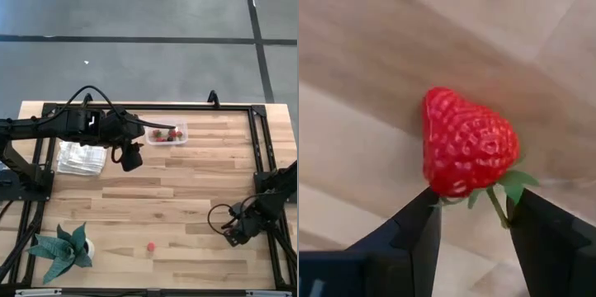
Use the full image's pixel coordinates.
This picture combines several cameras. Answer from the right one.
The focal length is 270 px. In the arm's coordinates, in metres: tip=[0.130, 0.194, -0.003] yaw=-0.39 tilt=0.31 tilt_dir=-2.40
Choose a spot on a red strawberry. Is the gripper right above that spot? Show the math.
Red strawberry: pixel (466, 144)
Where the gripper would land: (477, 184)
Offset right in the picture ≈ -0.005 m
Offset up in the picture ≈ 0.033 m
Picture right, in the arm's axes = (cos(yaw), sin(yaw)) = (cos(-0.39), sin(-0.39)) = (0.925, -0.380)
Picture up, in the arm's axes = (-sin(yaw), cos(yaw)) = (0.380, 0.925)
Move = offset right × picture right + offset up × picture up = -0.005 × (0.925, -0.380) + 0.033 × (0.380, 0.925) = (0.008, 0.032) m
Goal = tip + move = (0.130, 0.194) + (0.008, 0.032) = (0.138, 0.226) m
Distance to move = √(0.008² + 0.032²) = 0.033 m
Lined up (within 0.02 m)? 0.033 ≥ 0.02, so no
